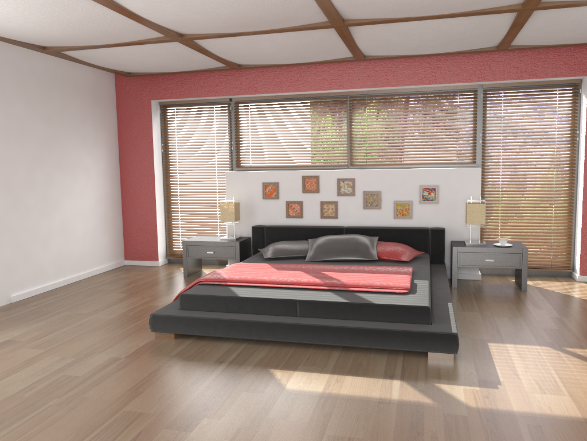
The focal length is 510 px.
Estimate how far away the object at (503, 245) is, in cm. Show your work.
Edge pixels: (493, 244), (512, 245)
Real span ≈ 19.0 cm
Apparent span = √((512 - 493)² + (245 - 244)²) = 19 px
Distance from the camera = focal length · real span / apparent span = 510 · 19.0 / 19 = 510.0 cm
